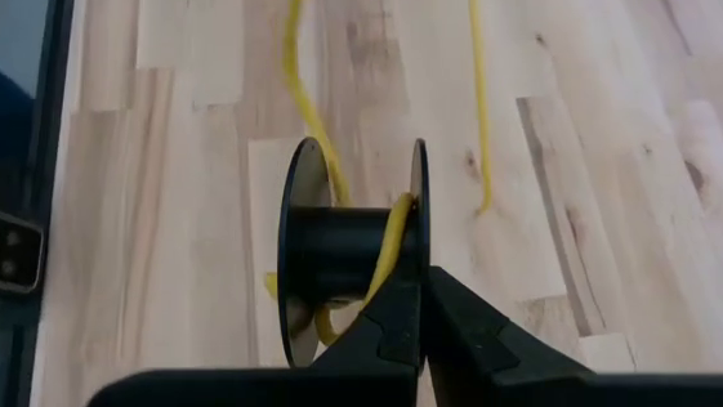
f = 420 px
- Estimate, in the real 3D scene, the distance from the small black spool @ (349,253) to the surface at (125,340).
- ~9.3 in
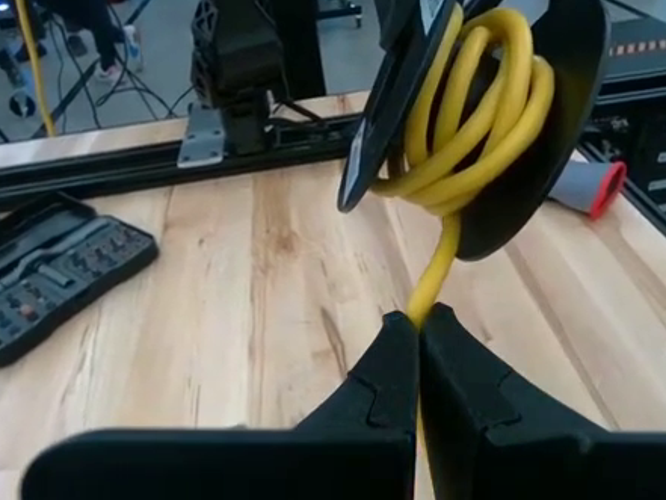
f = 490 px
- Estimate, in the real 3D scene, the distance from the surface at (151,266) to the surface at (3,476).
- ~7.8 in
